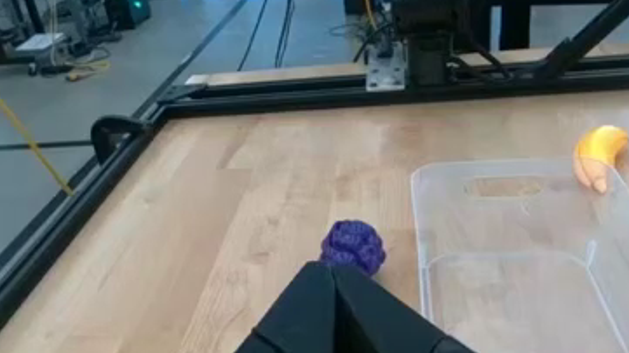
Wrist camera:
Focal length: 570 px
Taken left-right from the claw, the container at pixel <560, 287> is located 186 millimeters right.
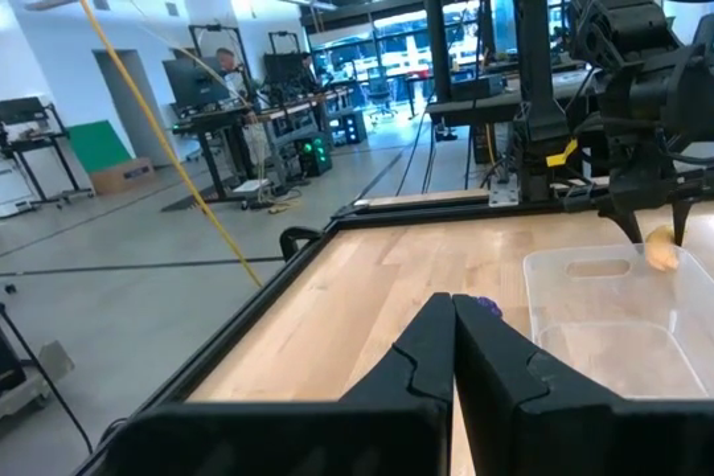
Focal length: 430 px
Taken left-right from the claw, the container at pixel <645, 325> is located 206 millimeters right.
